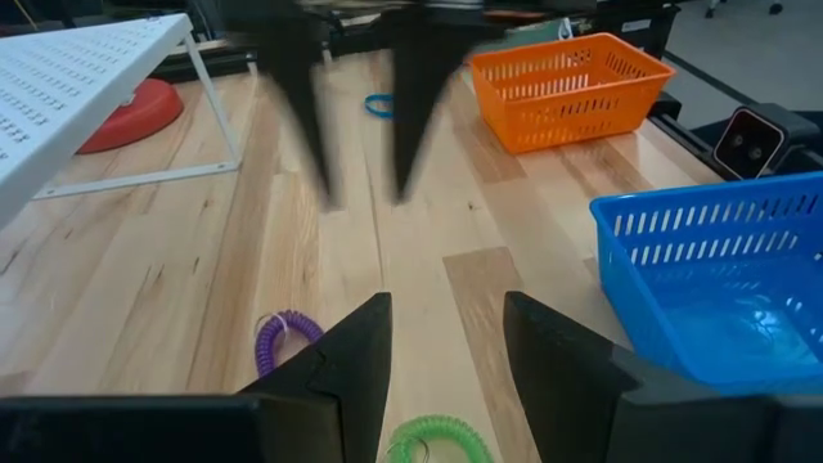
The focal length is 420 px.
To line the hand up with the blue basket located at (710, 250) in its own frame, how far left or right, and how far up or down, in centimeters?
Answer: right: 17.0, down: 3.9
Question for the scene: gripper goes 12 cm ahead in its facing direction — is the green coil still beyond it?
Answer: No
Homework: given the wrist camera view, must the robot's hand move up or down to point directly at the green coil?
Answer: down
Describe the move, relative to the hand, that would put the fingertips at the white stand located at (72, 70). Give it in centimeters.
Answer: left: 21.5, up: 6.4, forward: 16.7
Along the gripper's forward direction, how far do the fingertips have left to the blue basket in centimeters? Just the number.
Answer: 13.7
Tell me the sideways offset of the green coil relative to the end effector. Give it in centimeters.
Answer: left: 0.4
